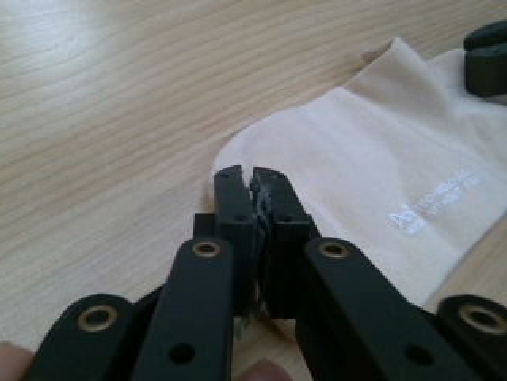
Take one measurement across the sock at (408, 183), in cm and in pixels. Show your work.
Real span ≈ 8.3 cm
Endpoints: (318, 99), (473, 243)
Span in the image = √((473 - 318)² + (243 - 99)²) = 212 px
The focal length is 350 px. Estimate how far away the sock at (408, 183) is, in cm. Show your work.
Distance from the camera = focal length × real span / span in the image = 350 × 8.3 / 212 = 13.7 cm
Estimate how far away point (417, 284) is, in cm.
9.9
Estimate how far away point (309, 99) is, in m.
0.15
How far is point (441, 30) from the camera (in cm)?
20.3
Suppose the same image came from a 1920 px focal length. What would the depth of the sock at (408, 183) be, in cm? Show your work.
Distance from the camera = focal length × real span / span in the image = 1920 × 8.3 / 212 = 75.2 cm
